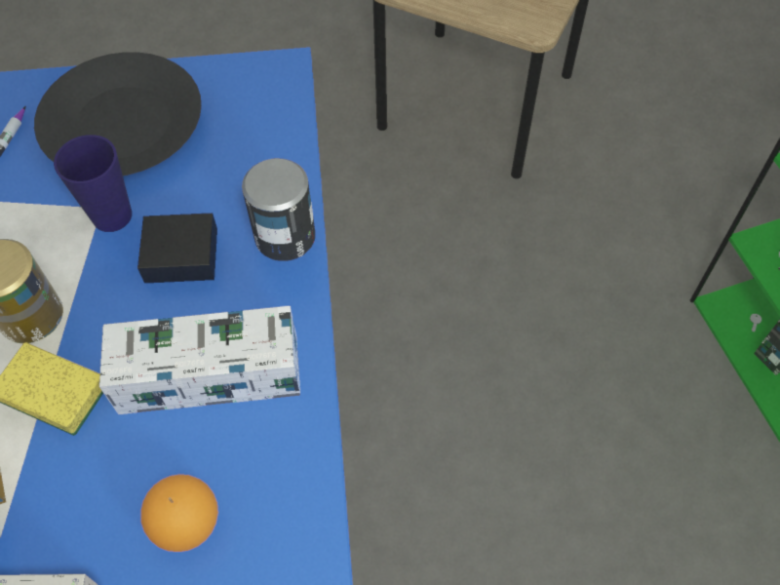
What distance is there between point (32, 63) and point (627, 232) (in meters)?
1.68

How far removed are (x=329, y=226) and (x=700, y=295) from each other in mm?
901

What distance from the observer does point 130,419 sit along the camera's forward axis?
0.97 m

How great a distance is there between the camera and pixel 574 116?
7.818 ft

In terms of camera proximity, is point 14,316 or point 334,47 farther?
point 334,47

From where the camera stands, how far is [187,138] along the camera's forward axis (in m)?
1.14

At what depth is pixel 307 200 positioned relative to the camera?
3.299ft

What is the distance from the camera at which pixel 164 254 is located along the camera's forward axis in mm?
1036

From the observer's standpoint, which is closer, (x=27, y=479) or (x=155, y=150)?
(x=27, y=479)

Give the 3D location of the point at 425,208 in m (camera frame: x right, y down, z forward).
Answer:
(0.089, -0.211, 2.233)

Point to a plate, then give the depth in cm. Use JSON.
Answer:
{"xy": [122, 107], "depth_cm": 119.4}

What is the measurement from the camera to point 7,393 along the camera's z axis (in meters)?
0.95

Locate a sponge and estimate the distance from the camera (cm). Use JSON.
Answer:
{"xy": [50, 388], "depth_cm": 95.7}

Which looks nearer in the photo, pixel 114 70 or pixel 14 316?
pixel 14 316

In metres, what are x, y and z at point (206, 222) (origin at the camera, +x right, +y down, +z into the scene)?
(-0.217, -0.082, 1.059)

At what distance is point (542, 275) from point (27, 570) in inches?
57.93

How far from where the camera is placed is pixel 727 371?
6.546ft

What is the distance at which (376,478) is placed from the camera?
6.158 ft

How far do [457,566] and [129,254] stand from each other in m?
1.02
